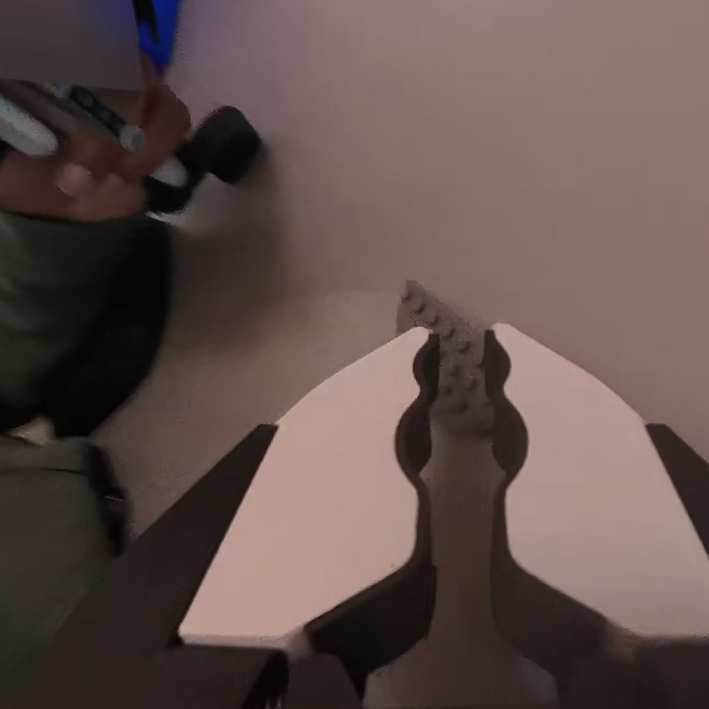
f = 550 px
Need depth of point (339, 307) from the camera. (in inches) 9.1 in
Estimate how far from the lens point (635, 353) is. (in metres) 0.128 m
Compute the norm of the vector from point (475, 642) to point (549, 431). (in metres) 0.092 m
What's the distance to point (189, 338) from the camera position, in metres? 0.341 m
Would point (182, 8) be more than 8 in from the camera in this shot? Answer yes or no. Yes
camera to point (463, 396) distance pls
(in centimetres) 16.7 cm
